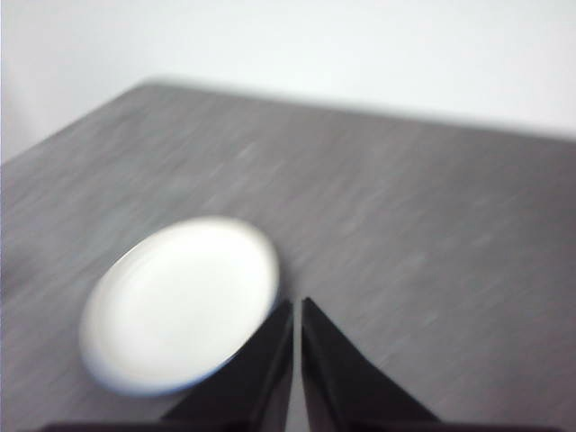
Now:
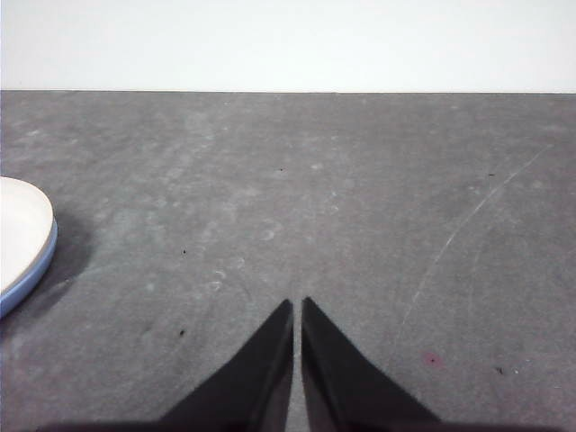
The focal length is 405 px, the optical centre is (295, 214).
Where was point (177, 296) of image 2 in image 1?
hidden
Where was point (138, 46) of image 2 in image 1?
[332, 70]
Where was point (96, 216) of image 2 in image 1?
[296, 258]
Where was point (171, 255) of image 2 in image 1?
[350, 315]
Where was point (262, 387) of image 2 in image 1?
on the gripper
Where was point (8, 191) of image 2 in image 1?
[243, 236]
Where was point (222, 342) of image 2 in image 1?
hidden
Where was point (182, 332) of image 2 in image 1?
hidden
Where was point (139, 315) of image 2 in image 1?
hidden
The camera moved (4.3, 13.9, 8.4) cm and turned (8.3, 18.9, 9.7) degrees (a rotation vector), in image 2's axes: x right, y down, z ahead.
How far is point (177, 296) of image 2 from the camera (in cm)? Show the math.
In image 1: hidden, so can't triangulate
Depth by eye: about 29.6 cm
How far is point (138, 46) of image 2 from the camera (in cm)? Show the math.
In image 1: (332, 70)
Lens distortion: small
With the camera's turn undone = (332, 70) rotated by (-8.3, -18.9, -9.7) degrees = (178, 137)
Disparity in y = 137 - 46 = 91 px
Pixels from centre = 137 - 214 = -77 px
Depth = (focal length * move down - pixels from centre * move ahead) / disparity = (405 * 13.9 - (-77) * 8.4) / 91 = (5629.5 - (-646.8)) / 91 = 6276.3 / 91 = 69.0 cm
